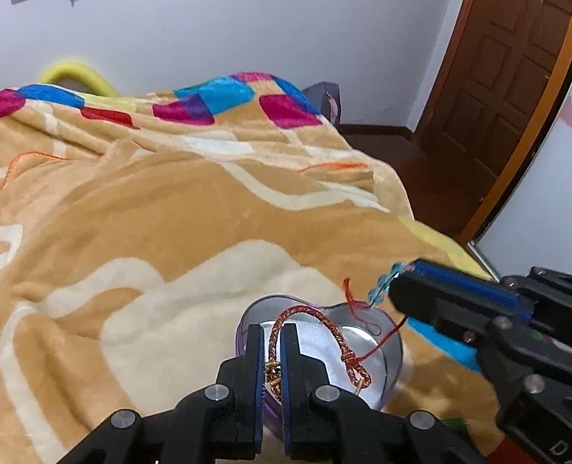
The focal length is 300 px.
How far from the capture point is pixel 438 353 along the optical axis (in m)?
0.202

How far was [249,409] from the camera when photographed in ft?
0.240

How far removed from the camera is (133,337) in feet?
0.560

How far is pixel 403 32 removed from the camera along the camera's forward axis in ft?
4.696

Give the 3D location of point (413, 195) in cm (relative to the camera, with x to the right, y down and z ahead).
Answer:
(68.2, -20.4, 153.0)

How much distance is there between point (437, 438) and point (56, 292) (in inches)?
9.28

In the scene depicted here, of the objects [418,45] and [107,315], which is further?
[418,45]

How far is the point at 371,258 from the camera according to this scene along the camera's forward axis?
10.33 inches

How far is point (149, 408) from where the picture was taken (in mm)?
139

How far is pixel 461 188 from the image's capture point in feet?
5.711

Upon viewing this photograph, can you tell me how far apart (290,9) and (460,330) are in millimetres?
1479

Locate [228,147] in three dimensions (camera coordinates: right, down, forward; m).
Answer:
(-0.099, -0.149, 0.509)

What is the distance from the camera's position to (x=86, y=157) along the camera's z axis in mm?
353

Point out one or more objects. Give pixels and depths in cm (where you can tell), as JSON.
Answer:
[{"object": "brown wooden door", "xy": [506, 63]}, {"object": "heart-shaped clear box", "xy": [392, 359]}, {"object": "red thread", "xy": [389, 333]}, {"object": "blue beads", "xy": [382, 285], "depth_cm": 12.2}, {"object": "braided red-and-gold cord bracelet", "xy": [337, 336]}]

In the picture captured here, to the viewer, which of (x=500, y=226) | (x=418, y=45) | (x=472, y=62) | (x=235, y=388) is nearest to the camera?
(x=235, y=388)

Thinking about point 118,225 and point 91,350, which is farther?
point 118,225

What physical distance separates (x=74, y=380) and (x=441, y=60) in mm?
2242

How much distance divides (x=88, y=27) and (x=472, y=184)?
2160mm
